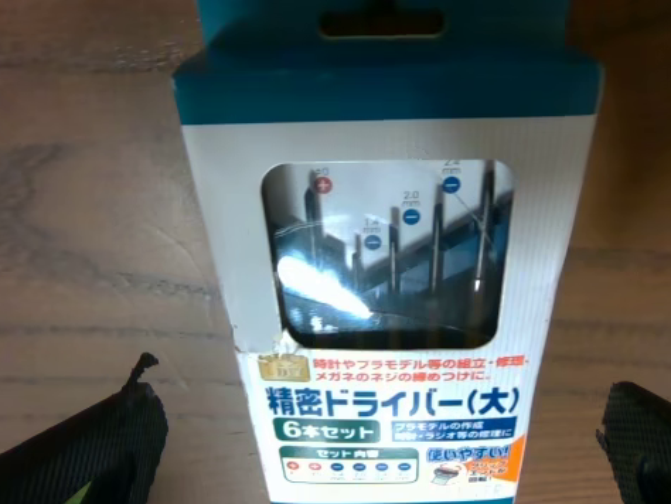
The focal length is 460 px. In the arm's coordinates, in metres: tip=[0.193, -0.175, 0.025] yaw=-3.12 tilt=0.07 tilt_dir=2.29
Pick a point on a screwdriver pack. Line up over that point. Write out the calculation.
Screwdriver pack: at (388, 119)
Where the gripper would land: (376, 366)
Gap right in the picture ≈ 0.002 m
Gap up in the picture ≈ 0.058 m
Picture right, in the arm's axes = (cos(yaw), sin(yaw)) = (cos(-3.12), sin(-3.12)) = (-1.000, -0.022)
Picture up, in the arm's axes = (-sin(yaw), cos(yaw)) = (0.022, -1.000)
Move = gap right × picture right + gap up × picture up = 0.002 × (-1.000, -0.022) + 0.058 × (0.022, -1.000) = (-0.001, -0.058) m
Goal = tip + move = (0.193, -0.175) + (-0.001, -0.058) = (0.192, -0.233) m
Distance to move = √((-0.001)² + (-0.058)²) = 0.058 m
Lined up already (within 0.02 m)? 0.058 ≥ 0.02, so no
